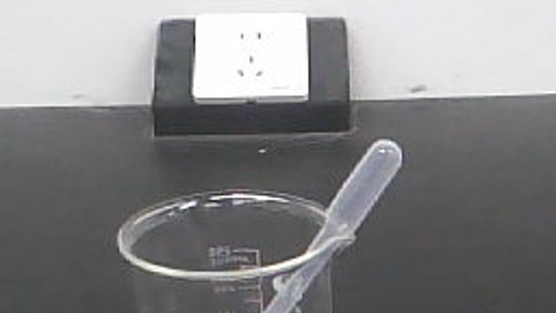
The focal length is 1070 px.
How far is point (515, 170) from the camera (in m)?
0.73
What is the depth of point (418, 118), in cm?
85.6
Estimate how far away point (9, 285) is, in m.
0.58
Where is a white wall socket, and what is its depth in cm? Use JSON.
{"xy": [250, 53], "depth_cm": 83.1}
